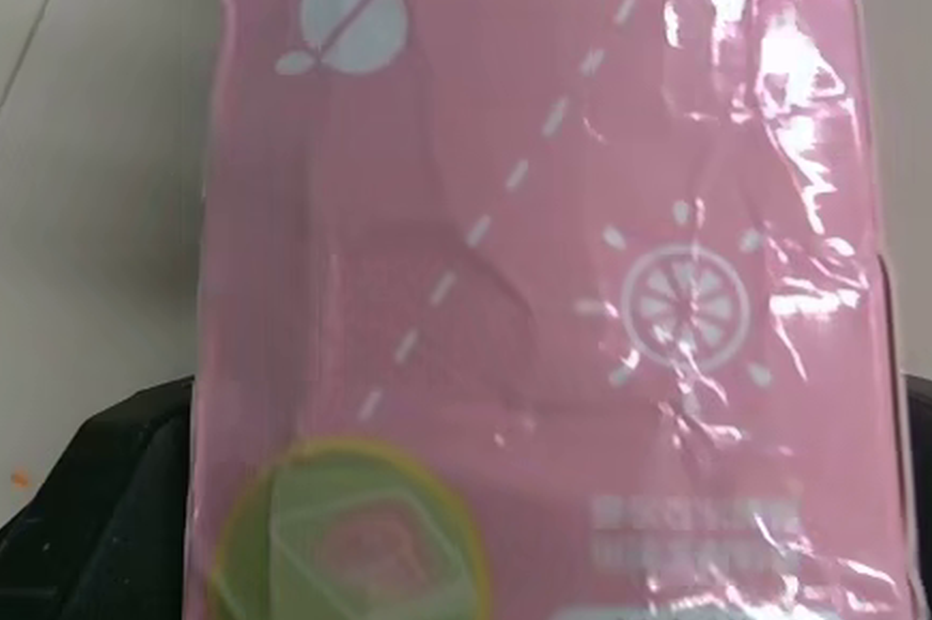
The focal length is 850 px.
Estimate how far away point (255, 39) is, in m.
0.07
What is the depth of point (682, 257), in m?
0.07
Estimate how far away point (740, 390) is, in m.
0.07
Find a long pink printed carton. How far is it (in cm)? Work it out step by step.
Pixel: (552, 582)
Edge pixels: (202, 346), (890, 346)
Span in the image = 890 - 202 = 688 px
Actual span ≈ 5.6 cm
Depth = focal length × actual span / span in the image = 850 × 5.6 / 688 = 6.9 cm
